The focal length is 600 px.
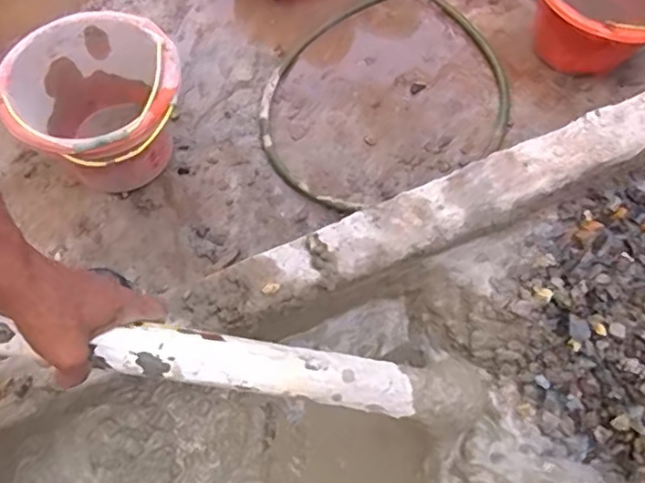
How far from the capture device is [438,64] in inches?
45.36

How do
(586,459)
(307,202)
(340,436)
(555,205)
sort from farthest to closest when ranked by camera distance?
1. (307,202)
2. (555,205)
3. (586,459)
4. (340,436)

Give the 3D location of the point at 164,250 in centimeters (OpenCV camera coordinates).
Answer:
(-25.9, 1.3, 99.1)

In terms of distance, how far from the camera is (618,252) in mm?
800

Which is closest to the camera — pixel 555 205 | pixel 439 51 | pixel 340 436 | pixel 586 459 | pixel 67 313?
pixel 67 313

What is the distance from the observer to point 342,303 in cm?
80.2

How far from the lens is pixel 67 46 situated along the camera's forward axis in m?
0.957

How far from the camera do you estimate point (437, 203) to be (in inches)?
30.79

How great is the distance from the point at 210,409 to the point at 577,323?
47.5 centimetres

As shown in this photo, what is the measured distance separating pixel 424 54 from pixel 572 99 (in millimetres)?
289

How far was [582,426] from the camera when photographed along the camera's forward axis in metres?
0.769

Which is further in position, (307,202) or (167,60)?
(307,202)

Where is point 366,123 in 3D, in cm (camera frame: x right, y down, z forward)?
(8.0, -21.6, 108.7)

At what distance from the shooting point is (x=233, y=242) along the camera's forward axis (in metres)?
0.999

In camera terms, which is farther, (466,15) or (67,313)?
(466,15)

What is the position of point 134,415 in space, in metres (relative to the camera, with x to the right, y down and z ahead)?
(-0.233, 0.213, 0.757)

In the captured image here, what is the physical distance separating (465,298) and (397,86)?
492mm

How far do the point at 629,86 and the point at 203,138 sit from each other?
2.639 feet

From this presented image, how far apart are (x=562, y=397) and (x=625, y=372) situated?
8.2cm

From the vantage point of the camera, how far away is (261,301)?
0.726 metres

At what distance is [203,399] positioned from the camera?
30.70 inches

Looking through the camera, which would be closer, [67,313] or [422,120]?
[67,313]

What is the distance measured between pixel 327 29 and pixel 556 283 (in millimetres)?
717
